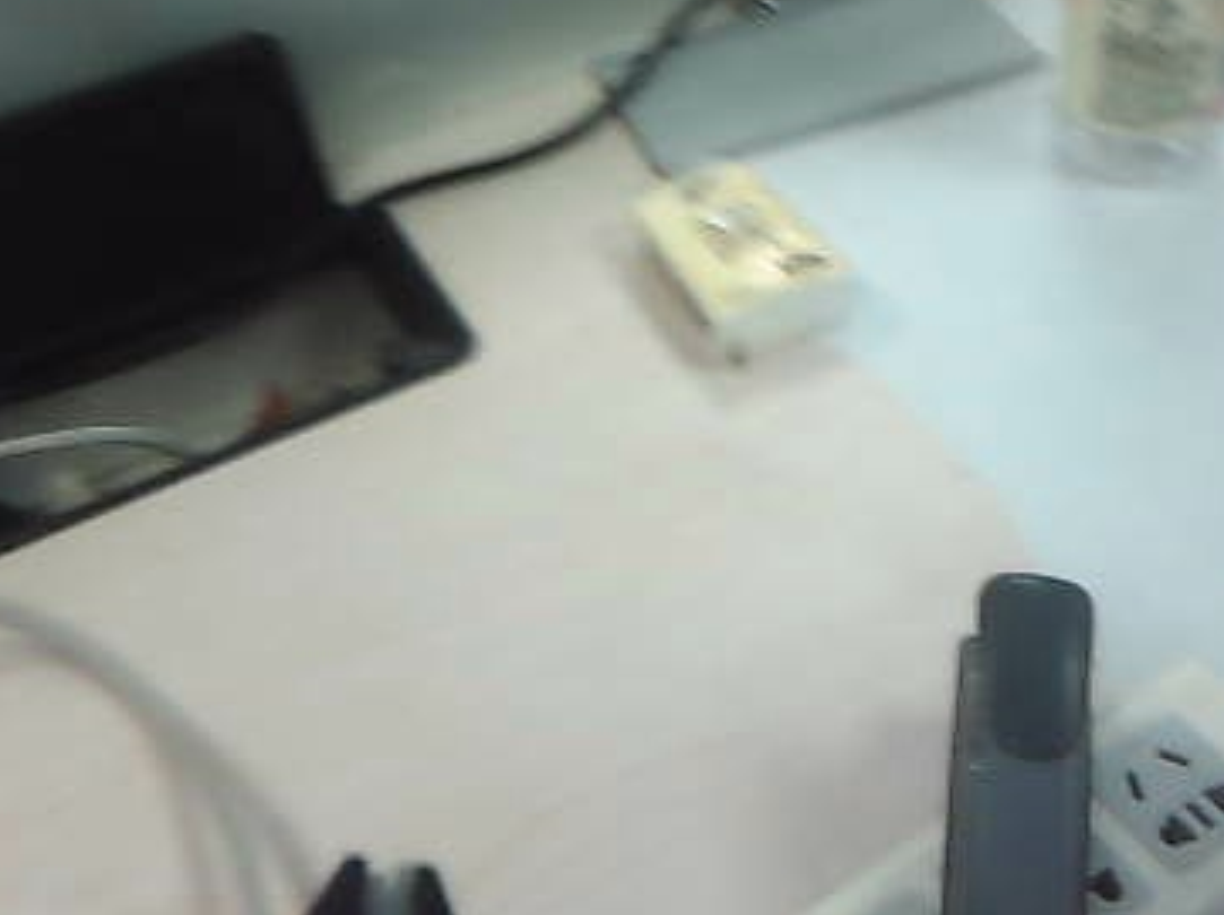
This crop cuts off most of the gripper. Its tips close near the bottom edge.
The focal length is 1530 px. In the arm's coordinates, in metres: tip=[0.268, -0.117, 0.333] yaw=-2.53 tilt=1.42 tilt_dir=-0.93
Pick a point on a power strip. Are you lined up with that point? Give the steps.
Power strip: at (1201, 787)
Spot straight below the gripper: below the image
Offset right in the image ≈ 0.129 m
Offset up in the image ≈ 0.179 m
Image right, in the arm's axes = (cos(yaw), sin(yaw)) = (cos(-2.53), sin(-2.53)) = (-0.819, -0.574)
Image up, in the arm's axes = (-sin(yaw), cos(yaw)) = (0.574, -0.819)
Move = offset right × image right + offset up × image up = 0.129 × (-0.819, -0.574) + 0.179 × (0.574, -0.819) = (-0.003, -0.221) m
New position = tip + move = (0.268, -0.117) + (-0.003, -0.221) = (0.265, -0.338) m
Length of the move = √((-0.003)² + (-0.221)²) = 0.221 m
Lined up (within 0.02 m)? 0.221 ≥ 0.02, so no
